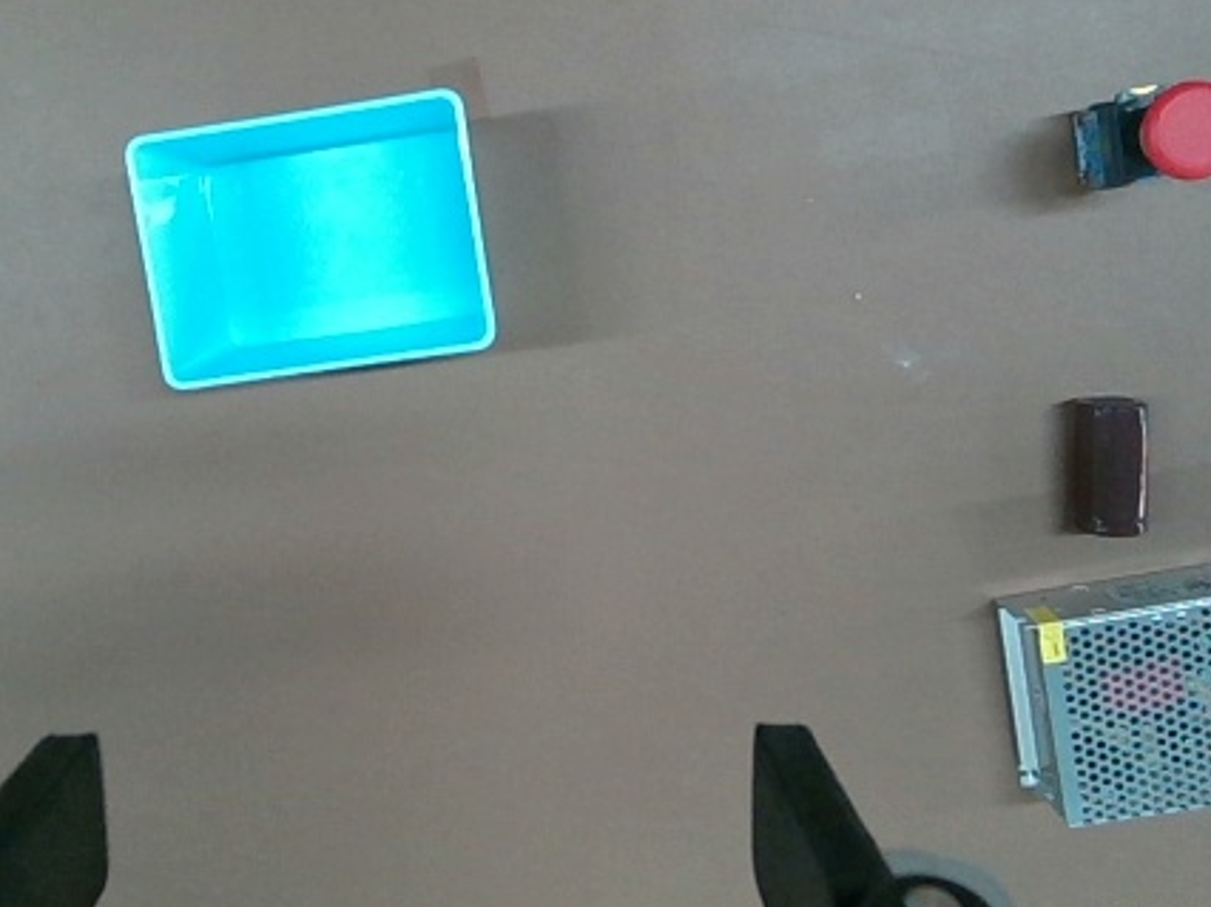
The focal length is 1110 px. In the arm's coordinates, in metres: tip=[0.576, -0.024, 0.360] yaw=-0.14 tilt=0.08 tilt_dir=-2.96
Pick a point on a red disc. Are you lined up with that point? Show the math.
Red disc: pixel (1192, 135)
Spot straight below the gripper: (539, 381)
Offset right in the image ≈ 0.262 m
Offset up in the image ≈ 0.107 m
Image right, in the arm's axes = (cos(yaw), sin(yaw)) = (cos(-0.14), sin(-0.14)) = (0.990, -0.140)
Image up, in the arm's axes = (-sin(yaw), cos(yaw)) = (0.140, 0.990)
Move = offset right × image right + offset up × image up = 0.262 × (0.990, -0.140) + 0.107 × (0.140, 0.990) = (0.274, 0.069) m
Target = tip + move = (0.576, -0.024) + (0.274, 0.069) = (0.850, 0.045) m
Distance to move = √(0.274² + 0.069²) = 0.283 m
Lined up (within 0.02 m)? 0.283 ≥ 0.02, so no
